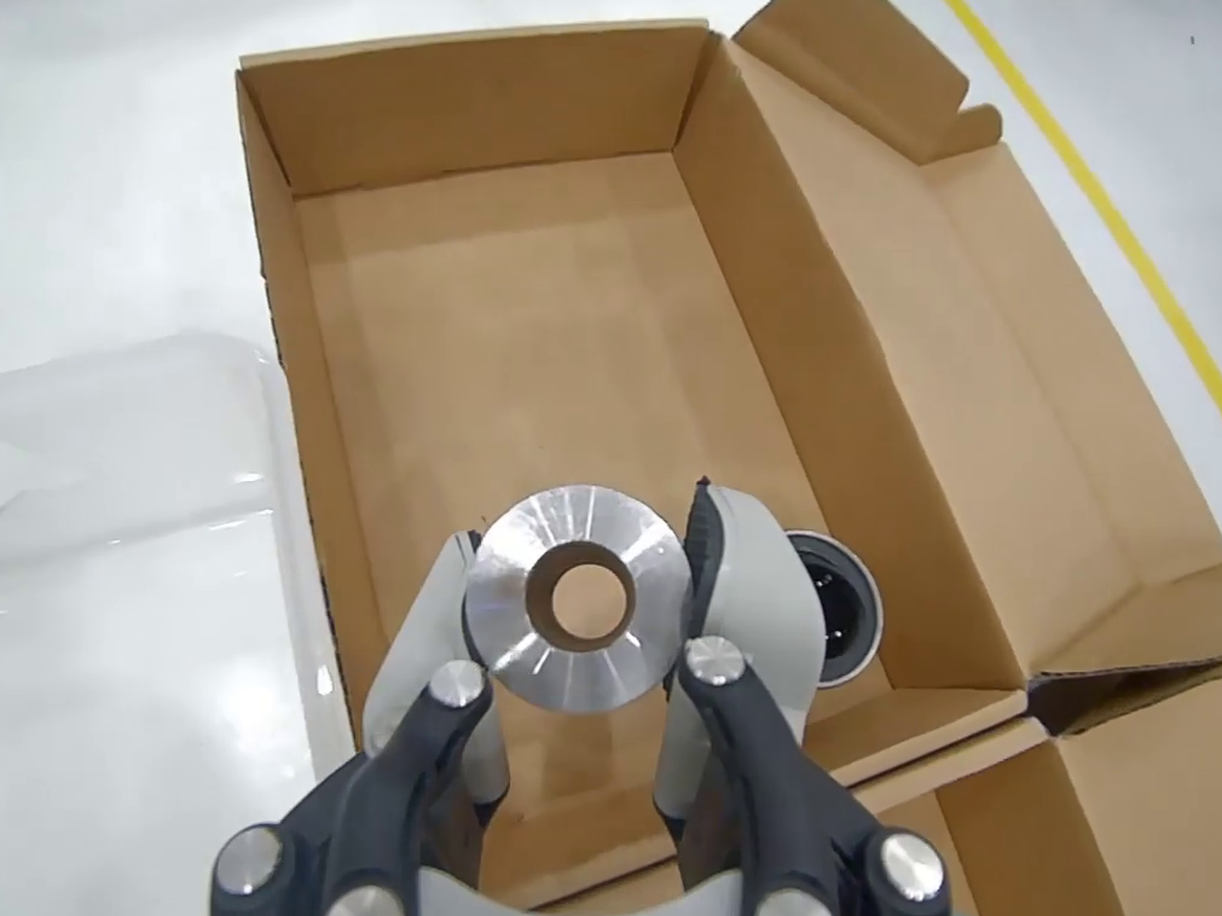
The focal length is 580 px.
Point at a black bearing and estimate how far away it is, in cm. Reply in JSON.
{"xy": [852, 619], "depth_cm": 18.8}
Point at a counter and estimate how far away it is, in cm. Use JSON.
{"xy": [34, 160], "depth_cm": 27.2}
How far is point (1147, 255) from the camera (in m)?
1.390
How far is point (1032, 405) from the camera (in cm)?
32.4
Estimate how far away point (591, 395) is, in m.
0.273
